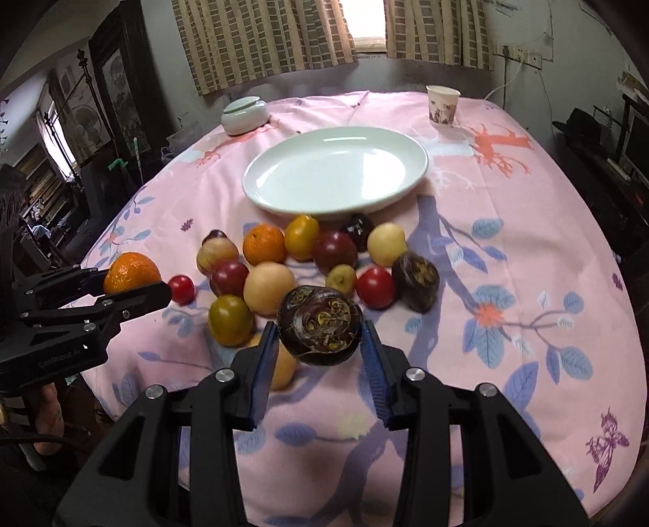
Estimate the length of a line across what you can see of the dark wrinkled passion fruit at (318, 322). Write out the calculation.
Actual size ≈ 3.8 cm
Endpoints: (313, 365), (324, 287)
Apparent size = √((324 - 313)² + (365 - 287)²) = 79 px
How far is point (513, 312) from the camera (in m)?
0.163
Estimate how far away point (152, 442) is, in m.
0.040
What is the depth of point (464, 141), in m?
0.356
